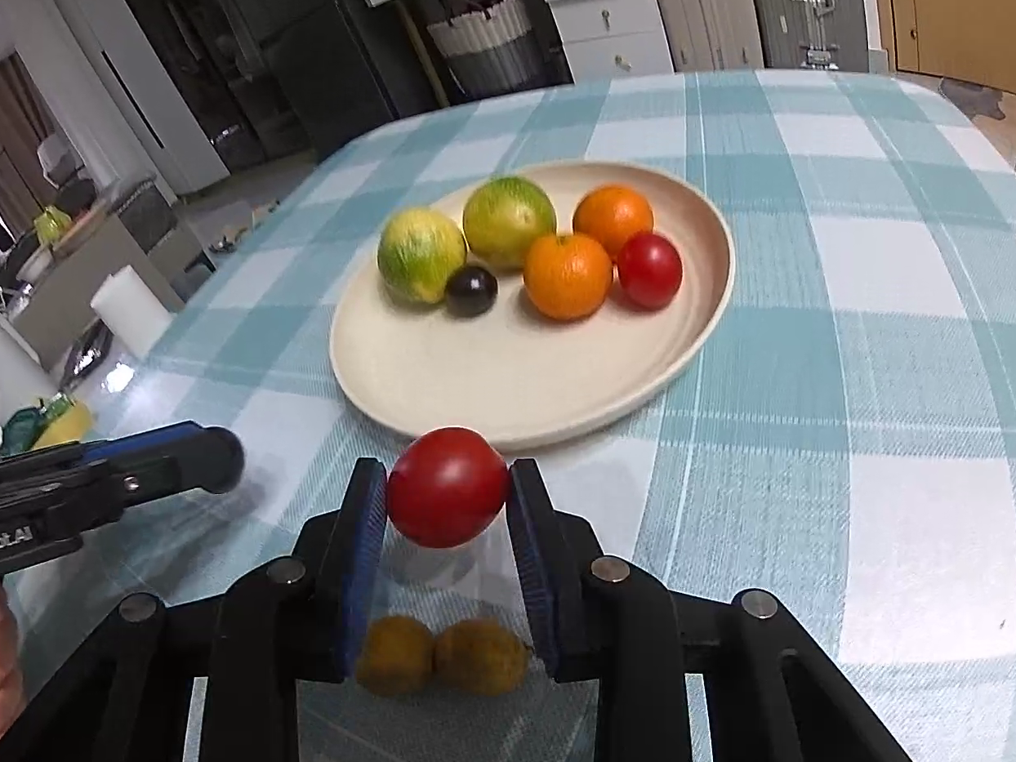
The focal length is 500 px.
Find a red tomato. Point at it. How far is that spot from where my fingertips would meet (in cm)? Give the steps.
Where the fingertips would meet: at (448, 494), depth ≈ 12.9 cm
Red tomato: at (447, 487), depth ≈ 11.3 cm
Forward = object depth − fingertip depth = 11.3 − 12.9 = -1.6 cm
Right of the fingertips ≈ 0.0 cm
Down from the fingertips ≈ -0.6 cm
Total distance = √(forward² + right² + down²) = √((-1.6)² + 0.0² + (-0.6)²) = 1.7 cm
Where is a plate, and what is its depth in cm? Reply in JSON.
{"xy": [462, 379], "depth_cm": 22.5}
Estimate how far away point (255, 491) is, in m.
0.23
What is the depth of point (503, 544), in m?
0.16
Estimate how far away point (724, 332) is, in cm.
18.7
